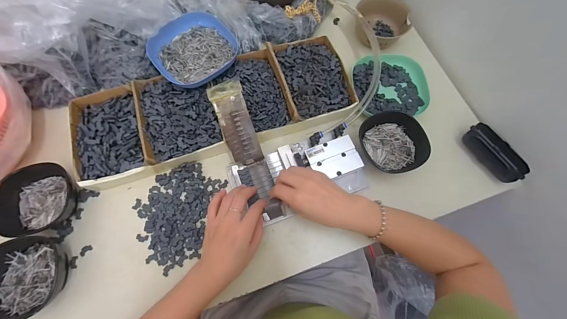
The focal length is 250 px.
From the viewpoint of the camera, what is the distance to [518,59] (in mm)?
379

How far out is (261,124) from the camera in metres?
0.437

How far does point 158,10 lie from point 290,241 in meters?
0.466

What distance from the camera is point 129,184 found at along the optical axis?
0.429 m

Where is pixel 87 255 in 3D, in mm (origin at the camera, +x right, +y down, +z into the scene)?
(-311, 152, 392)

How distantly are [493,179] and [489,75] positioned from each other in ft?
0.615

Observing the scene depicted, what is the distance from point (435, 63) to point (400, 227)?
370 mm

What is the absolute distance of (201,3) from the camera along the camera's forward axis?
48.3cm

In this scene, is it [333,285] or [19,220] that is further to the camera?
[333,285]

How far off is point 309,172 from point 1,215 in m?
0.464

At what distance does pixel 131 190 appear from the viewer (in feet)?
1.390

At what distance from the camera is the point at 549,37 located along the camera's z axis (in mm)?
327

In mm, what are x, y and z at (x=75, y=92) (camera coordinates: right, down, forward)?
(-386, -125, 461)

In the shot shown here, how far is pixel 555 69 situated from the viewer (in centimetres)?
31.4

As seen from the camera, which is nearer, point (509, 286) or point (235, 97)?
point (235, 97)

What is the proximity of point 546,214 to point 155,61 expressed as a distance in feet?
2.198

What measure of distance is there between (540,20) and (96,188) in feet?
2.353

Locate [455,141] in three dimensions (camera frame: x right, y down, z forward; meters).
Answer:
(0.316, -0.034, 0.456)

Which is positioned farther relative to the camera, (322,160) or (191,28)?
(191,28)

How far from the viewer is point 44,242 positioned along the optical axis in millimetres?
371

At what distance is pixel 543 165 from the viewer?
0.362 m
